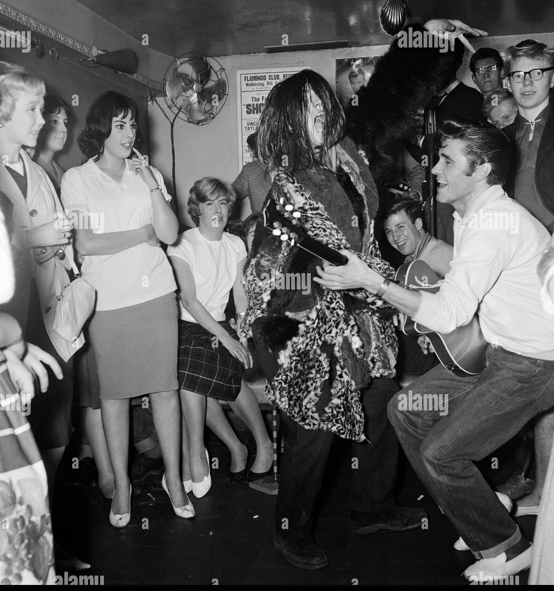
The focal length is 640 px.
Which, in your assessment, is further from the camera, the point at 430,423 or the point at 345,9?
the point at 345,9

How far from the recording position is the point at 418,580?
221cm

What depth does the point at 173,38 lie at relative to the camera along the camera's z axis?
4928 mm

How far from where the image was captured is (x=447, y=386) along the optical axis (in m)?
2.25

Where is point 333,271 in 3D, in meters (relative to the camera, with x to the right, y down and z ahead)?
(0.18, -0.07, 2.02)

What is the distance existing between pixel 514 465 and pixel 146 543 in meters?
1.90

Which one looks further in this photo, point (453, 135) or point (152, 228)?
point (152, 228)

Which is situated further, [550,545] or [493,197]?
[493,197]

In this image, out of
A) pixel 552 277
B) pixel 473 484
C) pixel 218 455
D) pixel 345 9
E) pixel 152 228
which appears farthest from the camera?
pixel 345 9

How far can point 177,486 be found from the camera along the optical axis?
2823 millimetres

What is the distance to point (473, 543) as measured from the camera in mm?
2119

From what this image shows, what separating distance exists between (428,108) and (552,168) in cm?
92

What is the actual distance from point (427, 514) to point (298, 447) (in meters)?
0.81

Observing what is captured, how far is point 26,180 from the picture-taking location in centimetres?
237

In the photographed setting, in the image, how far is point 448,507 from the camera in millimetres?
2095

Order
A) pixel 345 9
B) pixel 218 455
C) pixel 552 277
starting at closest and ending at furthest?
1. pixel 552 277
2. pixel 218 455
3. pixel 345 9

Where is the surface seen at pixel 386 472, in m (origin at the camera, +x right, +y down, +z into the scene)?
(0.44, 0.71, 2.57)

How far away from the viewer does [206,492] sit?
121 inches

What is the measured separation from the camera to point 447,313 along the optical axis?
1917mm

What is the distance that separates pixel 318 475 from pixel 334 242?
0.85 m

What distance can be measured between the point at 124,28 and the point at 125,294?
279cm

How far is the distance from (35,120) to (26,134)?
6cm
